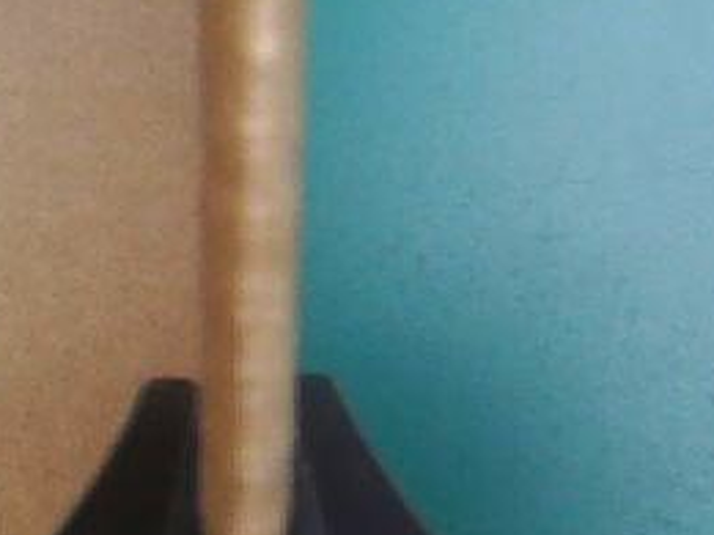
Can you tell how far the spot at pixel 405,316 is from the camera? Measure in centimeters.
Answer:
Looks like 38.5 cm.
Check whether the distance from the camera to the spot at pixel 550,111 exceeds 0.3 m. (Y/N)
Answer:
Y
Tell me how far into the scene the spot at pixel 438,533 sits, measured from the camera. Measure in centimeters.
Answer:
Looks like 37.2 cm.
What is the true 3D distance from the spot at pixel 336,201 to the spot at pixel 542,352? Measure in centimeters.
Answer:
Best guess: 7.2 cm.
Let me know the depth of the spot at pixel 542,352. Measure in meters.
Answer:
It's about 0.377 m away.
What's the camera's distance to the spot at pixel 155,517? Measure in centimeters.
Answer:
Looks like 9.4 cm.
